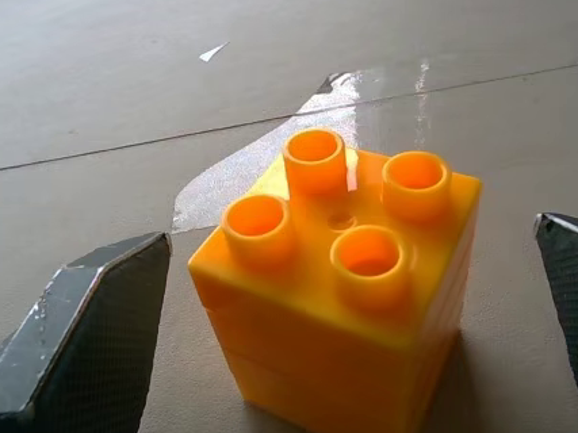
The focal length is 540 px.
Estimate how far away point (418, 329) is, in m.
0.069
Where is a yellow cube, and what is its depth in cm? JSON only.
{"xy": [340, 297], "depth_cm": 7.2}
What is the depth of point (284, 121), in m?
0.171
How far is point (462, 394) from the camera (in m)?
0.098
